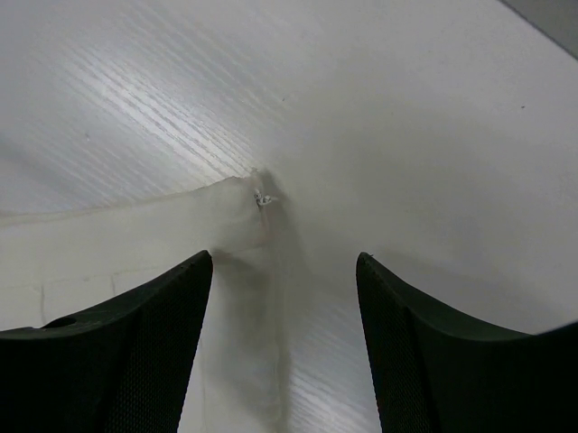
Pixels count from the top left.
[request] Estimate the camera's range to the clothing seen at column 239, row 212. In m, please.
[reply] 0.173 metres
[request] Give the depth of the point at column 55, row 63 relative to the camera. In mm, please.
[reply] 165 millimetres
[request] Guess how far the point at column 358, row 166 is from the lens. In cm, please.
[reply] 16.9 centimetres
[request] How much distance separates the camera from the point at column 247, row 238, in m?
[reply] 0.175 metres
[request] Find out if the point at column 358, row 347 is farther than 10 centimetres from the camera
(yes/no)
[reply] yes
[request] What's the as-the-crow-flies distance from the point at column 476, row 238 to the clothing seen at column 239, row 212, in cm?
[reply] 11.6 centimetres
